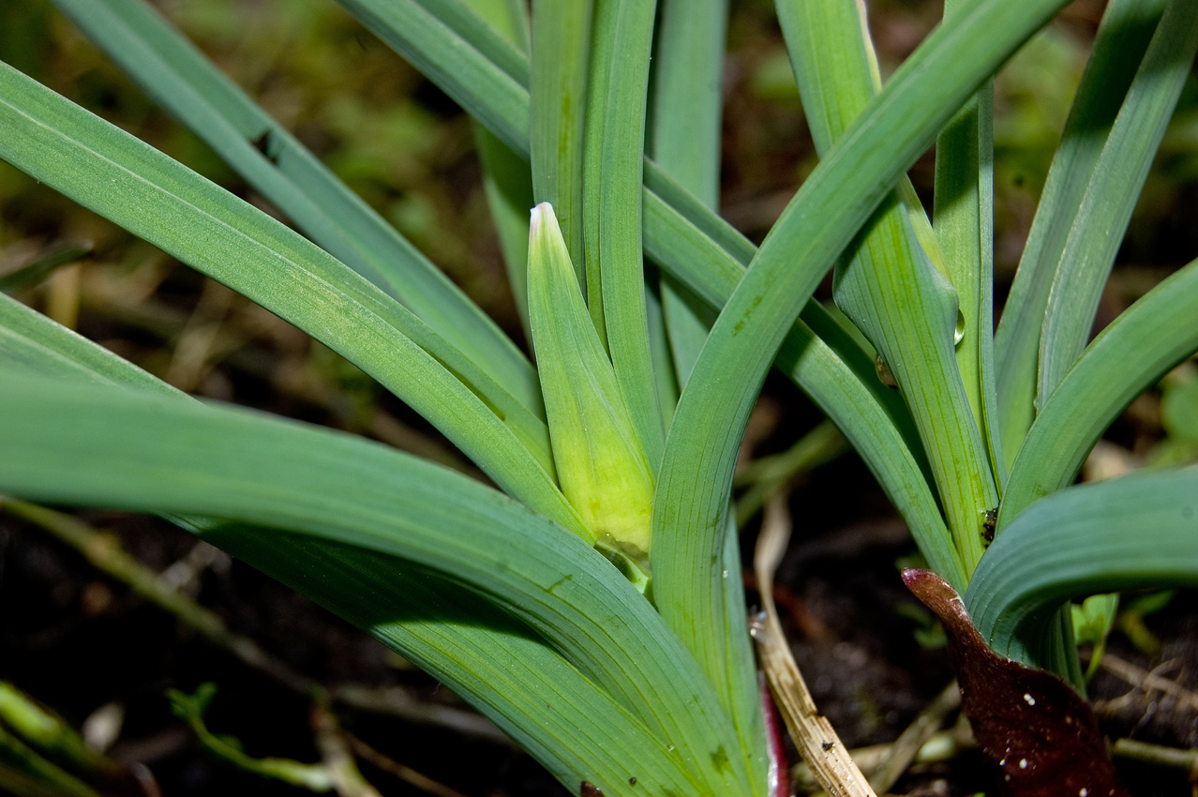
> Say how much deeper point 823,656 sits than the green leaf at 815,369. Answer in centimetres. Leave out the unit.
5.9
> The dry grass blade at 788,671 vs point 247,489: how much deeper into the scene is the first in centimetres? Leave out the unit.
6.7
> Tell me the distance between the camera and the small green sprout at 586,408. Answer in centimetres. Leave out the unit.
13.1
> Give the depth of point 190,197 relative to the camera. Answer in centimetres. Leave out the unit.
12.6
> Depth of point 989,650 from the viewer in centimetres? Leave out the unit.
12.9
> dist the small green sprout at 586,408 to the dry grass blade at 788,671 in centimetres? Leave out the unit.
6.2
